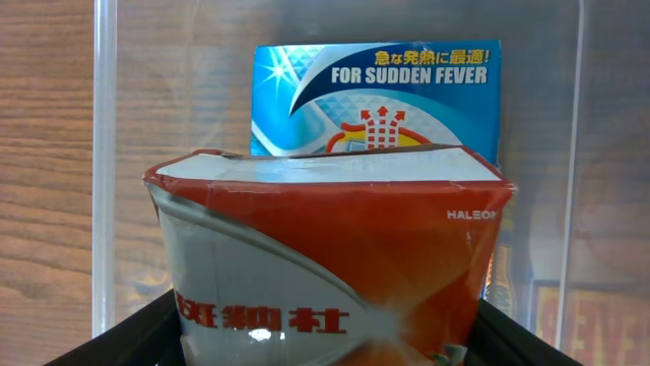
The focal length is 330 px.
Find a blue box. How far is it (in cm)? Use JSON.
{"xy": [348, 97], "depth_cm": 14.0}
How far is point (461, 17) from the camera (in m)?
0.161
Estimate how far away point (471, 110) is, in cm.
13.4
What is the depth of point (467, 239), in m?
0.062
